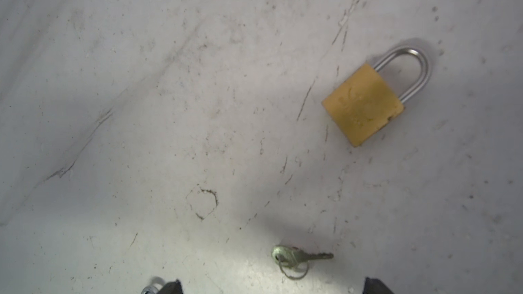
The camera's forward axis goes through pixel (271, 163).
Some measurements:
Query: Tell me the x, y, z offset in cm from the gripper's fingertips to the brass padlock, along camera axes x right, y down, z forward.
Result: (3.9, -7.3, 0.1)
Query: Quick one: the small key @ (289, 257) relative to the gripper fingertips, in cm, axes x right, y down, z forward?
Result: (1.1, -0.3, 2.7)
